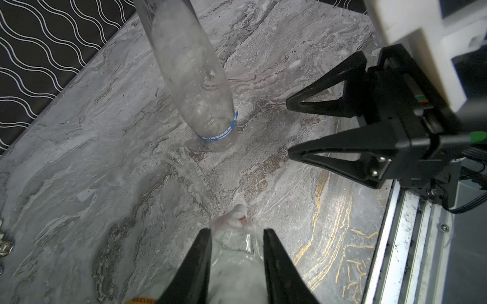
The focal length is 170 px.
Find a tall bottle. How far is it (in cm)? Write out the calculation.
Pixel: (193, 74)
Opposite edges: (164, 80), (218, 59)
Size in pixels = sqrt((218 - 164)**2 + (80 - 59)**2) = 58 px
True size ~ 5.7 cm
Depth = focal length * true size / size in pixels = 170 * 5.7 / 58 = 16.7 cm
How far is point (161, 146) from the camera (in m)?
0.348
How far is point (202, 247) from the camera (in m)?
0.079
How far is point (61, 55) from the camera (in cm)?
41.5
